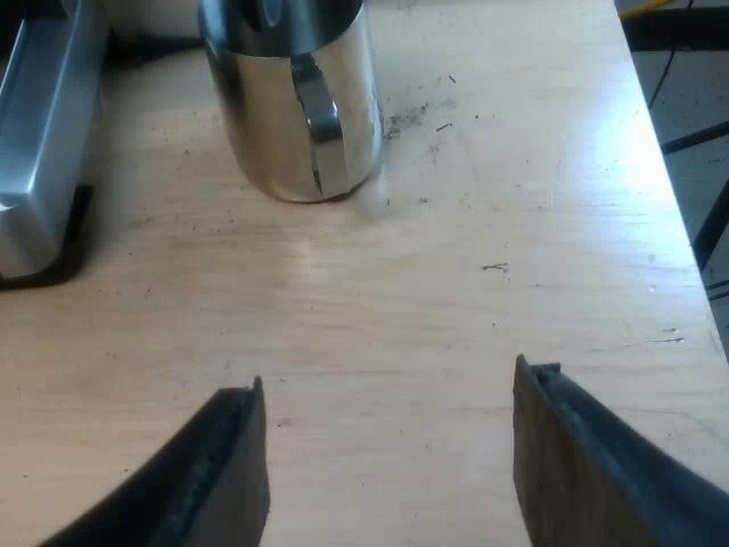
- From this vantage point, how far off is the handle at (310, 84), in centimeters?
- Close to 29 cm.
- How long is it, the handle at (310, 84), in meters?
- Approximately 0.06 m.
